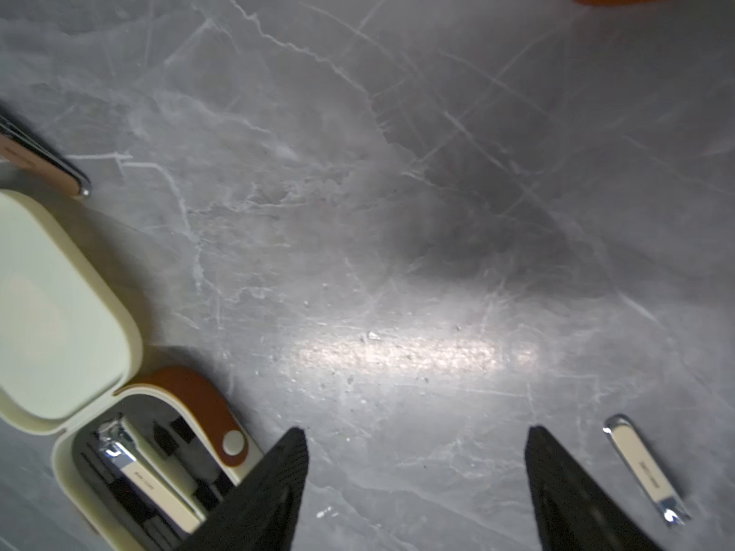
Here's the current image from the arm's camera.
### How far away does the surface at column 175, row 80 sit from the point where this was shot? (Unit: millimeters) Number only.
151

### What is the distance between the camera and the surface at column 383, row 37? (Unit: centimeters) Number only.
13

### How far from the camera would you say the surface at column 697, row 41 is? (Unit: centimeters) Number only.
10

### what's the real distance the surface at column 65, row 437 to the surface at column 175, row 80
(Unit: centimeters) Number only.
20

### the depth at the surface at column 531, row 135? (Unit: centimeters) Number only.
12

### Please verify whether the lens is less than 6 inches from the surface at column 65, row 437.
Nope

